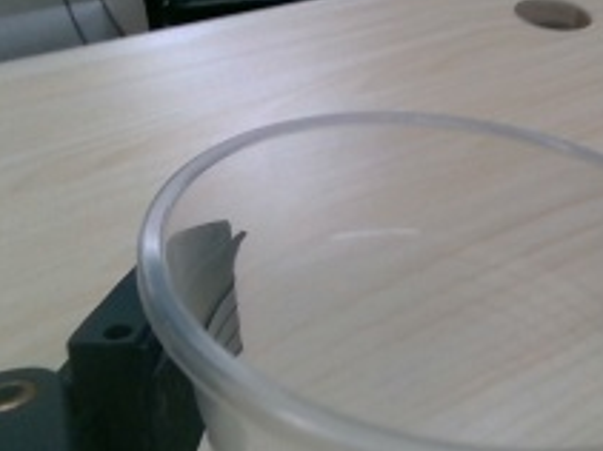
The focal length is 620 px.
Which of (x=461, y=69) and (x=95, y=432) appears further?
(x=461, y=69)

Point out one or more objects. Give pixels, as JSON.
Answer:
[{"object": "single clear cup", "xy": [464, 309]}]

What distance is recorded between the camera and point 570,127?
28.7 cm

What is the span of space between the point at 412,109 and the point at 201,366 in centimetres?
25.3

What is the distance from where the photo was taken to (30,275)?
228 mm

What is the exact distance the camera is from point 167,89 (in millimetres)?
318

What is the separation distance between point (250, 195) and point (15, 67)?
0.265 m

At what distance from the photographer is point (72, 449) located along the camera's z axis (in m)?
0.064

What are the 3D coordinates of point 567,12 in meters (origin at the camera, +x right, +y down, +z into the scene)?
(0.172, -0.138, 0.383)

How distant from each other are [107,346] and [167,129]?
23.0 cm

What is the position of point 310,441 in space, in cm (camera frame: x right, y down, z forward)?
(0.1, 2.1, 6.2)

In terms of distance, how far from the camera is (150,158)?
0.276 metres

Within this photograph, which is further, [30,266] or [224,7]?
[224,7]

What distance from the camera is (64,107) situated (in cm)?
30.8

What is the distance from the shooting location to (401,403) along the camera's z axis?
7.12 inches

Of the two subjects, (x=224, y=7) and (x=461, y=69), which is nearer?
(x=461, y=69)

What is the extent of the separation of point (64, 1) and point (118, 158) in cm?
114.1

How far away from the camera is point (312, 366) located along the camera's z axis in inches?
7.34
